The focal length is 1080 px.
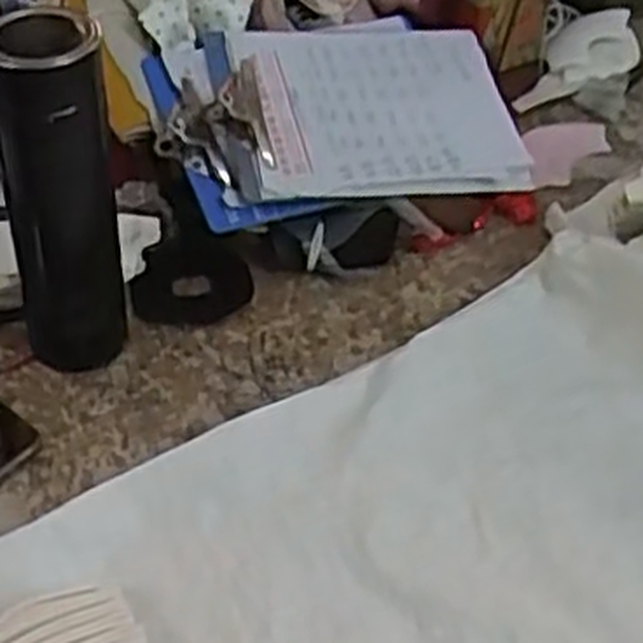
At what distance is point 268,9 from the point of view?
0.826 meters

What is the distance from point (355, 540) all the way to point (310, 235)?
24.1 centimetres

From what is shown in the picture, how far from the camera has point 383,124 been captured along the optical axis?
804 millimetres

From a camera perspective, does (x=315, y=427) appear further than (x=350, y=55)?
No

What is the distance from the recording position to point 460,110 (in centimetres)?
82.2

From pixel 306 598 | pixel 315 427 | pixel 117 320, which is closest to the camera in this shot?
pixel 306 598

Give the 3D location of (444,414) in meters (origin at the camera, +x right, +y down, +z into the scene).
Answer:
(0.072, 0.055, 0.654)

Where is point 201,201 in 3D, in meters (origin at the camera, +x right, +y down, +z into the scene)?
(-0.083, -0.083, 0.738)

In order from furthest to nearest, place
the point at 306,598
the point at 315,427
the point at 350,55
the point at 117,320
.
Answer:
the point at 350,55, the point at 117,320, the point at 315,427, the point at 306,598

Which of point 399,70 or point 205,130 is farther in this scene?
point 399,70

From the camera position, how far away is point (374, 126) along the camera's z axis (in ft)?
2.623

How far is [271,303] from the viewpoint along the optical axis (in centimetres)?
72.9

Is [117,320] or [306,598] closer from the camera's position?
[306,598]

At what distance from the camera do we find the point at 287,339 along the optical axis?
0.711 meters

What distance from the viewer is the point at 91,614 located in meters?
0.527

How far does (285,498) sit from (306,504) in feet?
0.039

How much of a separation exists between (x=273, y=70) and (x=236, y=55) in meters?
0.030

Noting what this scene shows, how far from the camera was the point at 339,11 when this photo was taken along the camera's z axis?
0.873m

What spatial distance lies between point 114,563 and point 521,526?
0.727ft

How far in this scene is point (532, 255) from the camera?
2.545 ft

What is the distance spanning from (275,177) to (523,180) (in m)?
0.194

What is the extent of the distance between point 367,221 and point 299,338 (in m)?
0.106

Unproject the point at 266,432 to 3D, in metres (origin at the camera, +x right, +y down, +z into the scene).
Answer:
(-0.032, 0.064, 0.629)
